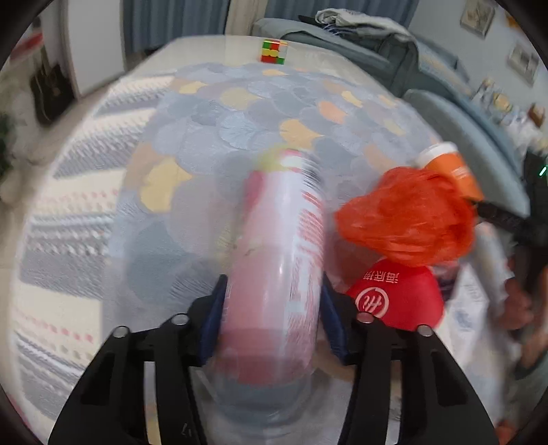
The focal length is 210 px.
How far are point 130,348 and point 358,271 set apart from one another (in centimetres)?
14.9

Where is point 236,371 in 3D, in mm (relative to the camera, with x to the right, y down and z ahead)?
(-16, 63, 75)

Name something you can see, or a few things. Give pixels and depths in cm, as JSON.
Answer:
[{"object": "red bowl-shaped container", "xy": [397, 297], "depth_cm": 9.4}, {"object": "crumpled orange plastic bag", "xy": [407, 219], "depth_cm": 9.5}, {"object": "tall pink-and-white bottle", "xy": [276, 261], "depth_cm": 9.4}]

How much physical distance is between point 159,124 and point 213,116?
0.06 m

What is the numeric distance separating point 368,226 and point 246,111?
196mm

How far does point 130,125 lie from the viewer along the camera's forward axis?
0.19m

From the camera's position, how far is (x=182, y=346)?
0.06m

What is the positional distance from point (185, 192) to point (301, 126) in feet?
0.51

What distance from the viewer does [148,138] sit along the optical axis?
17.9cm

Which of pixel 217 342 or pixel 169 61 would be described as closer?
pixel 217 342

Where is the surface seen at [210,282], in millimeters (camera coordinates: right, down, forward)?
(-40, 35, 123)

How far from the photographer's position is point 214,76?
0.27 meters

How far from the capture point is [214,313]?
8.4cm

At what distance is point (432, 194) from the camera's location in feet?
0.34

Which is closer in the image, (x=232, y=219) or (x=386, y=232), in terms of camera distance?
(x=386, y=232)

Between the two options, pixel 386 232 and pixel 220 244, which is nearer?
pixel 386 232

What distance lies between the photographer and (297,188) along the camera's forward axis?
113mm

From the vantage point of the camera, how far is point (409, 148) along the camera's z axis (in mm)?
271
